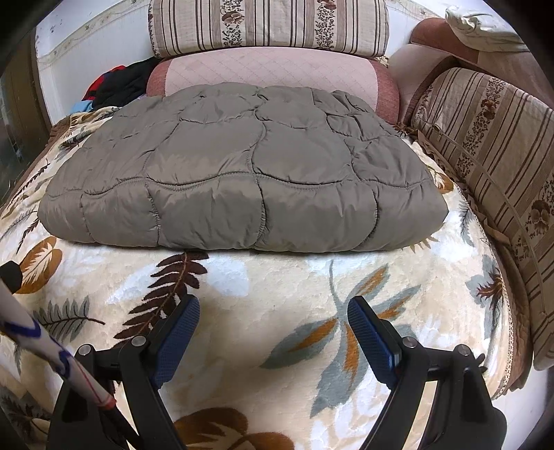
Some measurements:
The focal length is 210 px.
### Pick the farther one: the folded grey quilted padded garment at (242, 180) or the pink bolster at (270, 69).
pink bolster

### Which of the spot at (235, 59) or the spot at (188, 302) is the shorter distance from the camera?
spot at (188, 302)

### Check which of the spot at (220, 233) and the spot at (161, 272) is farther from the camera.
spot at (161, 272)

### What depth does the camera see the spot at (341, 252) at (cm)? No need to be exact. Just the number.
23

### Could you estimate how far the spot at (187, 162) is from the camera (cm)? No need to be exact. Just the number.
16

